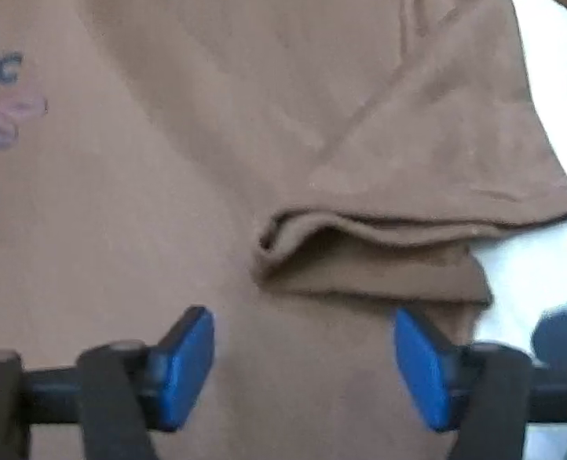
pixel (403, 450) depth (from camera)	0.197 metres
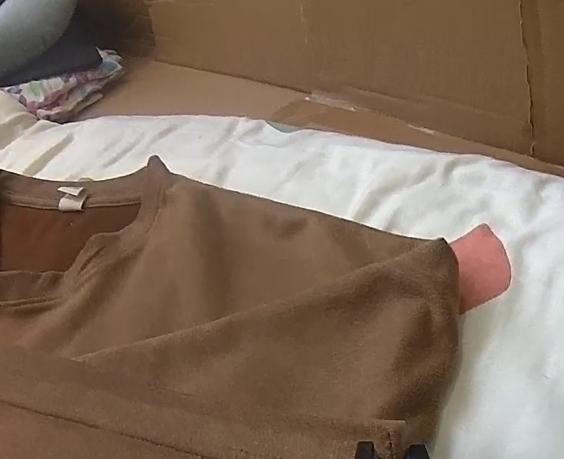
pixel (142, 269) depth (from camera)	0.328 metres
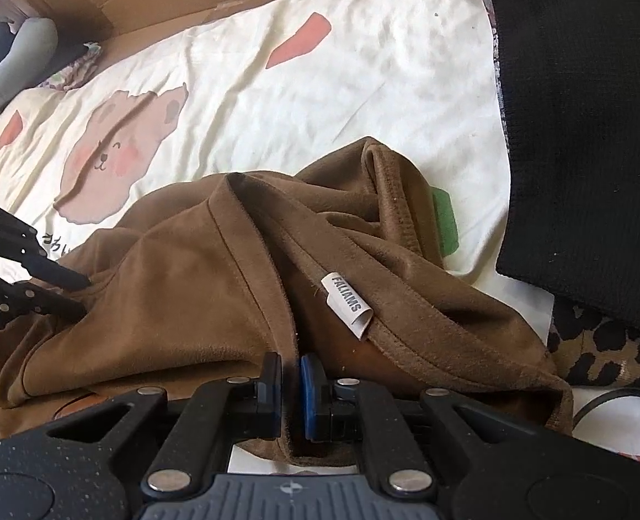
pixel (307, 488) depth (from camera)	0.056 metres
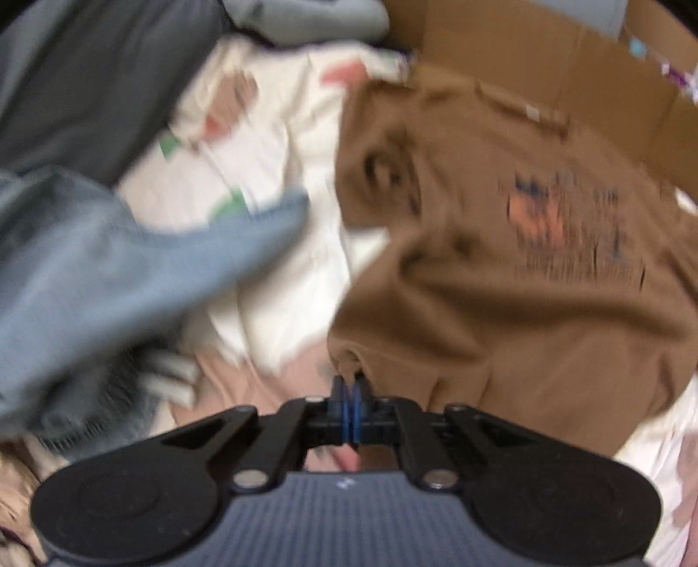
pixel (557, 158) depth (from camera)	0.374 metres
